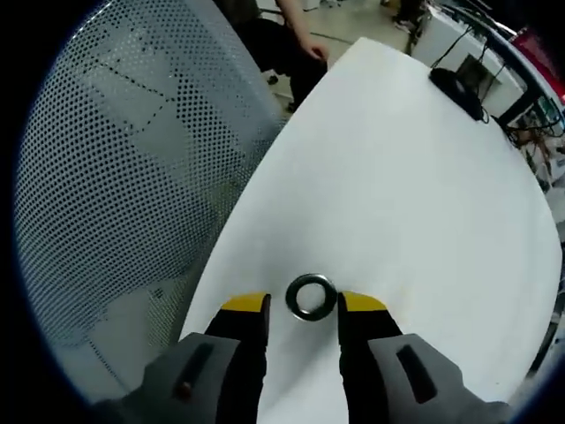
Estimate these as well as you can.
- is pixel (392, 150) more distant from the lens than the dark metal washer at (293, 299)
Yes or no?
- Yes.
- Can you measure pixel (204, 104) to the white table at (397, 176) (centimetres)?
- Around 16.7 cm.
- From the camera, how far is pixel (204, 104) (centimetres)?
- Around 10.9 cm.
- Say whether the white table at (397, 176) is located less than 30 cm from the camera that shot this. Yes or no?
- Yes.
